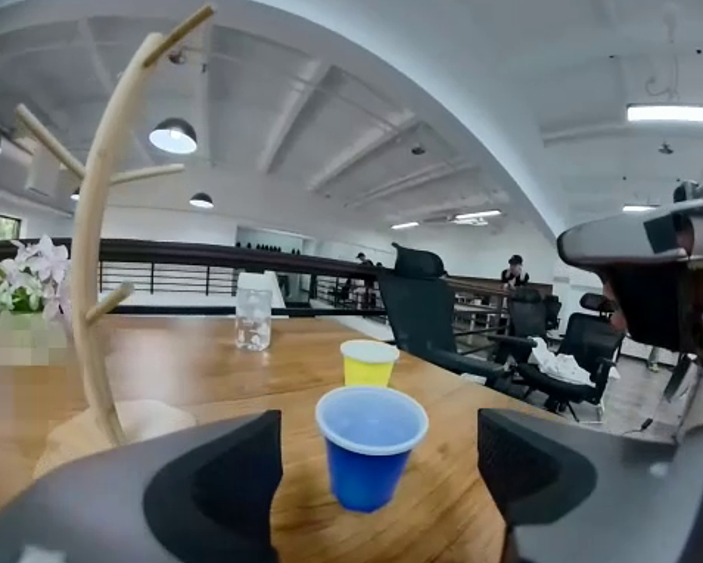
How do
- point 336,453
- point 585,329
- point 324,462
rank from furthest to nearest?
point 585,329 → point 324,462 → point 336,453

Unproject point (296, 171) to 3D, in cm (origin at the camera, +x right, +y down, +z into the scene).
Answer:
(-147.6, -291.2, 568.2)

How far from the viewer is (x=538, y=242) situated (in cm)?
448.7

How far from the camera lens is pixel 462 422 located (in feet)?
0.727

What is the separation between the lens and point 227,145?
439.7 centimetres

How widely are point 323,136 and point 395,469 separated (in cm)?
504.3

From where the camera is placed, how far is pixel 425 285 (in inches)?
41.52

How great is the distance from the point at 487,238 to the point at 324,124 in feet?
16.432

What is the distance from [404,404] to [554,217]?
444.7 cm

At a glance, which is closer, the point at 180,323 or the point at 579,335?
the point at 180,323

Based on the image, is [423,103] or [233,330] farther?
[423,103]

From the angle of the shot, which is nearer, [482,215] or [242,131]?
[242,131]

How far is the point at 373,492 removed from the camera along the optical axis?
0.096m

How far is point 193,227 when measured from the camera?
5247mm

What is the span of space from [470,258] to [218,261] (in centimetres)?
658.4

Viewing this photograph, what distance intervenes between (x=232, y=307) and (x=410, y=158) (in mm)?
4508

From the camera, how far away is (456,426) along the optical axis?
213 millimetres

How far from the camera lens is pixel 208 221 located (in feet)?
17.853

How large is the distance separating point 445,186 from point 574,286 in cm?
386.3

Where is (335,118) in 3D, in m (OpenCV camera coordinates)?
(-0.348, -2.859, 3.527)

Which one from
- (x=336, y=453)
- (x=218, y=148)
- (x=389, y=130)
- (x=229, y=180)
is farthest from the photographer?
(x=229, y=180)

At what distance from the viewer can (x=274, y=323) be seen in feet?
2.112

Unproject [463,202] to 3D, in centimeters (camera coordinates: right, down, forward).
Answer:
(283.4, -211.5, 521.4)
